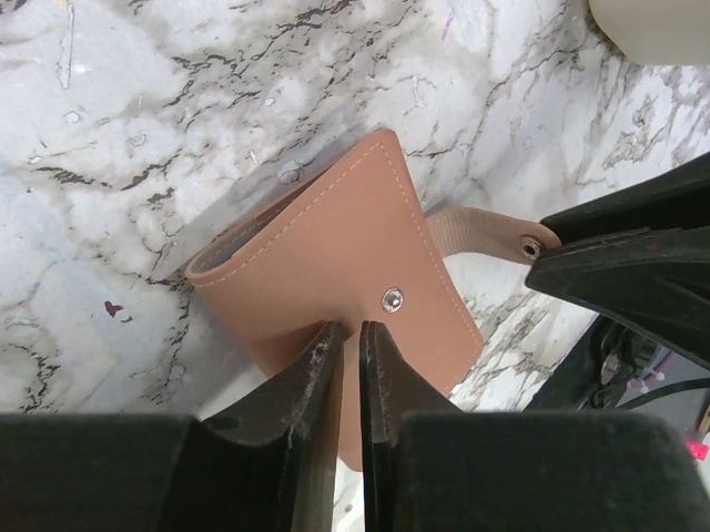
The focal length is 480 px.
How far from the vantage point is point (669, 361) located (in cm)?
41.6

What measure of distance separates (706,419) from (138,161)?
870 mm

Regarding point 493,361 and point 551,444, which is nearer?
point 551,444

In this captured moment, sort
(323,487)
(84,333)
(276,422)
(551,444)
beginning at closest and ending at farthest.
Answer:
1. (551,444)
2. (276,422)
3. (323,487)
4. (84,333)

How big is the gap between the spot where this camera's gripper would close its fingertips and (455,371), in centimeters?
6.2

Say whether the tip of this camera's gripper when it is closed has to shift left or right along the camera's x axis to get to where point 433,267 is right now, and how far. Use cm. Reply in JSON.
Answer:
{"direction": "right", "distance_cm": 2.7}

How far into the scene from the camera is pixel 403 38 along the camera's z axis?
0.160 m

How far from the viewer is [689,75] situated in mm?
331

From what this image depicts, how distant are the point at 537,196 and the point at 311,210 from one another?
153mm

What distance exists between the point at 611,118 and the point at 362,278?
0.209m

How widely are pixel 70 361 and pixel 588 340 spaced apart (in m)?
0.325

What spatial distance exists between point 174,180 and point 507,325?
0.628ft

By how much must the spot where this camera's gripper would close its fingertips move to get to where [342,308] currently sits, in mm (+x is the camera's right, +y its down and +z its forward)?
(-4, -7, 0)

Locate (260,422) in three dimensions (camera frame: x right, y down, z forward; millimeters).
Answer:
(-14, 24, 73)

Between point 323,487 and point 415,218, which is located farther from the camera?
point 415,218

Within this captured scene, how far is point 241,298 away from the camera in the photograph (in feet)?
0.420

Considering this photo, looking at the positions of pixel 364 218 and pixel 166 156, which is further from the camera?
pixel 364 218

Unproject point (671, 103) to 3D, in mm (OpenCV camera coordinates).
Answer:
(220, -113, 322)

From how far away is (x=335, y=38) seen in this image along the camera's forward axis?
14.4 cm

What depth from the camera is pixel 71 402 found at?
0.406 feet

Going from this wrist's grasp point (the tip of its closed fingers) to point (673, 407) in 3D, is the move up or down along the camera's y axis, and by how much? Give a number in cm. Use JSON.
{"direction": "down", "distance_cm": 15.3}

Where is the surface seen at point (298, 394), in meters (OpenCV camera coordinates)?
(-0.010, 0.023, 0.088)

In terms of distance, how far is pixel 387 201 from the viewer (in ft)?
0.481

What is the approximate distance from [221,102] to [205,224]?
33 mm

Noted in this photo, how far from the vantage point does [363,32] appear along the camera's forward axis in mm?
150

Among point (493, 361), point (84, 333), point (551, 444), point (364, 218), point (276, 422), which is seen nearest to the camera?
point (551, 444)

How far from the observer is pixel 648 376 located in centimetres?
40.1
